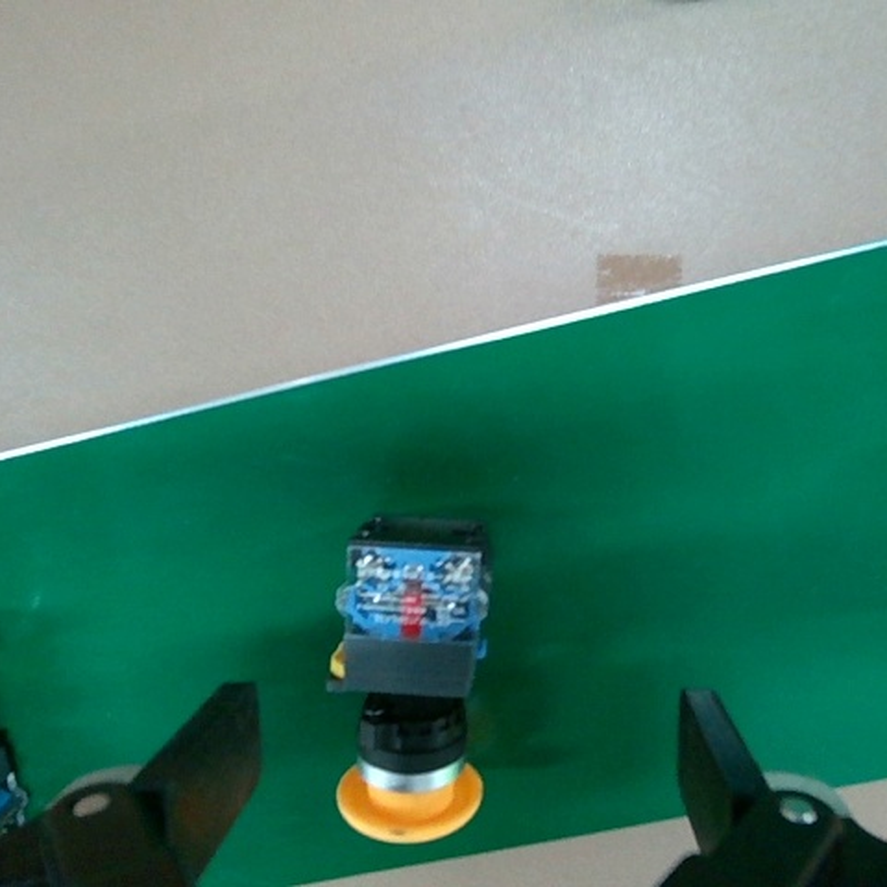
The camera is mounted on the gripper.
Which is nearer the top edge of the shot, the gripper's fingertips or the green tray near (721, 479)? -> The green tray near (721, 479) is nearer the top of the shot than the gripper's fingertips.
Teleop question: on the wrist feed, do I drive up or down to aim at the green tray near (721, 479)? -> Up in the wrist-cam view.
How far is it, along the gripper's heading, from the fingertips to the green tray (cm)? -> The green tray is 3.1cm ahead.
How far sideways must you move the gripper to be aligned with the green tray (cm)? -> For the green tray: 6.4cm right.
